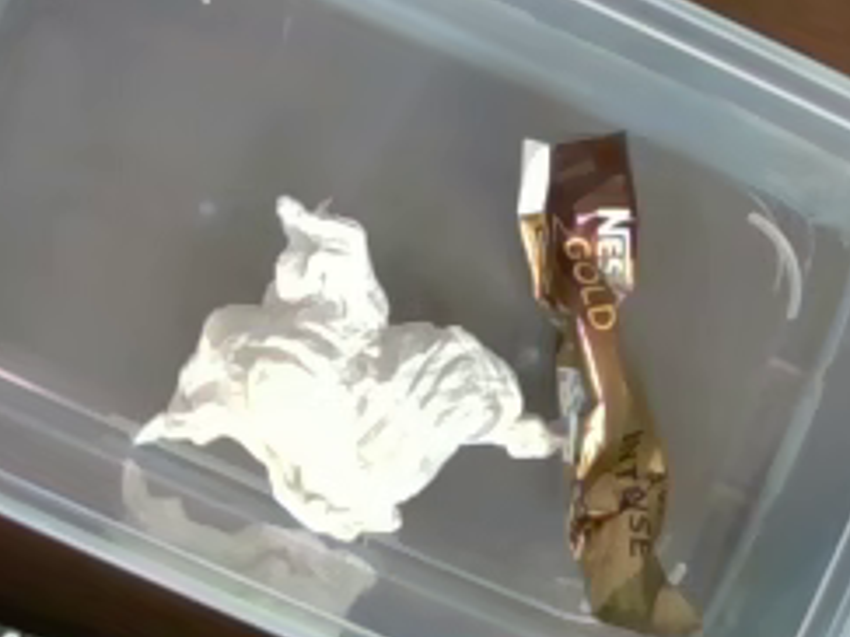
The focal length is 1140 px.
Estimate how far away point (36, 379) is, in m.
0.38
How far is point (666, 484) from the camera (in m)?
0.39
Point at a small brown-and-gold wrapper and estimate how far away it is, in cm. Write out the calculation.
Position in the image: (578, 190)
Edges: (567, 146), (640, 631)
Size in pixels = sqrt((640 - 567)^2 + (631 - 146)^2) = 490 px
True size ≈ 15.2 cm
Depth = focal length * true size / size in pixels = 1140 * 15.2 / 490 = 35.4 cm
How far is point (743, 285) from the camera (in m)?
0.39
